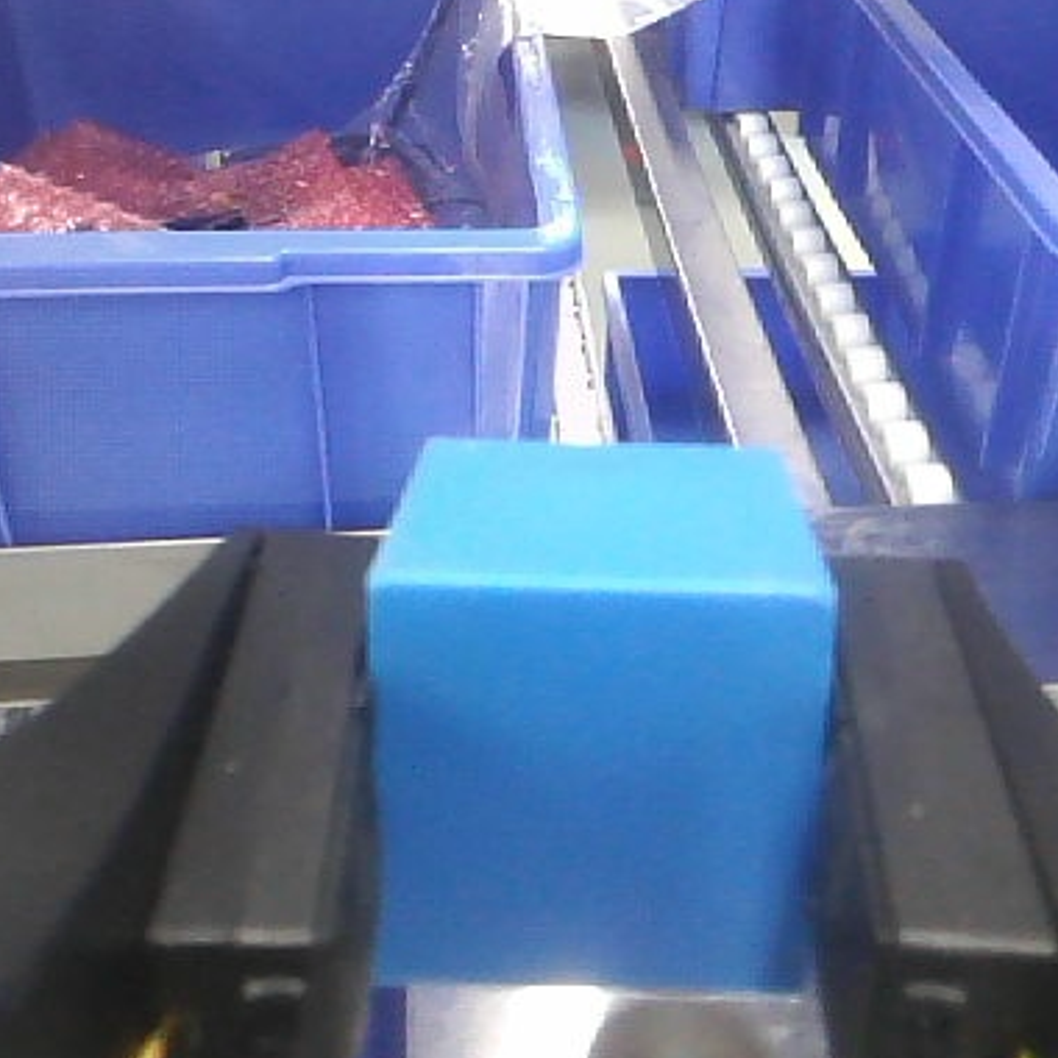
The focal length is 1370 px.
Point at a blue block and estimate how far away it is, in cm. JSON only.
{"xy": [599, 619], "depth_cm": 9.6}
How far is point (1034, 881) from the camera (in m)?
0.079
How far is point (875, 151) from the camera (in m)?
0.844
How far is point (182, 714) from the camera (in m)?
0.090
